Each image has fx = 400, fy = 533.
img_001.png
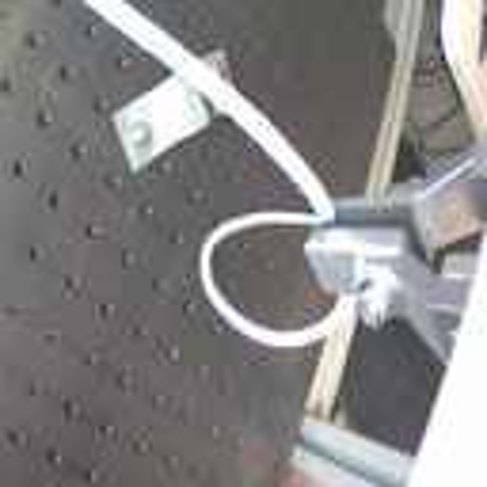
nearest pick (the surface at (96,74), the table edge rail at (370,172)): The surface at (96,74).
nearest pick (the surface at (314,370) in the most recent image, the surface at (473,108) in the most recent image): The surface at (314,370) in the most recent image.
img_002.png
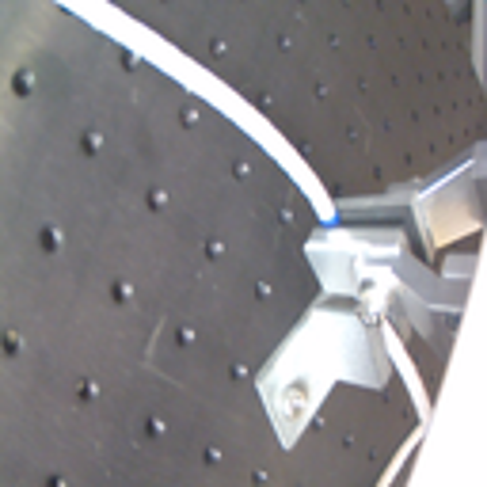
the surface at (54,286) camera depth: 10.7 cm.
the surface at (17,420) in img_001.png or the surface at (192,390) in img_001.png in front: The surface at (17,420) in img_001.png.
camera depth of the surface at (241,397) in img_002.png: 14.6 cm.
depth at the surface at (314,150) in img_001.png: 33.4 cm.
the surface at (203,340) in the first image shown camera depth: 26.9 cm.
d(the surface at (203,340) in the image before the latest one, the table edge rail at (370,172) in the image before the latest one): 22.8 cm.
